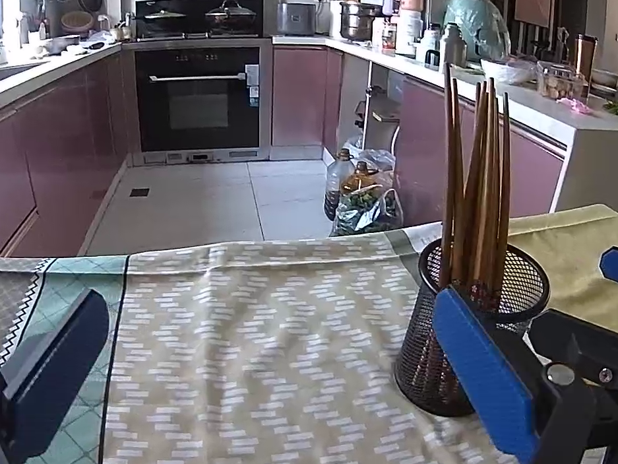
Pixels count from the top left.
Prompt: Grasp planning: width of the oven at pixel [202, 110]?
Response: I'd say 0.78 meters.

